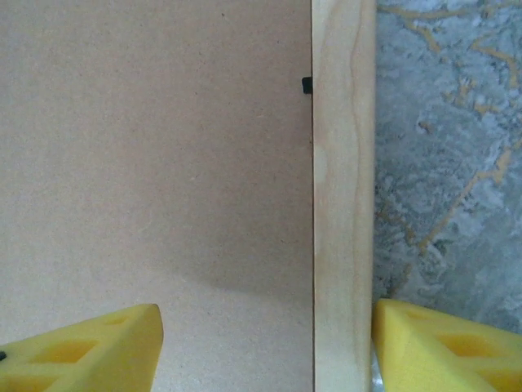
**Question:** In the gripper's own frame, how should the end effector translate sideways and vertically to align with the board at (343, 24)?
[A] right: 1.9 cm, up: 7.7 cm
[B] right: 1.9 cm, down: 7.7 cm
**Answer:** A

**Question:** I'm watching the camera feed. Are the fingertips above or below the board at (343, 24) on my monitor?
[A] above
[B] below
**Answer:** B

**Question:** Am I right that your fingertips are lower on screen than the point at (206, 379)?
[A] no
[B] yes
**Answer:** A

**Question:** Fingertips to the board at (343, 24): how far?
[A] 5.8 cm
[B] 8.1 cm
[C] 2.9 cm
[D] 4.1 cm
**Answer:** B

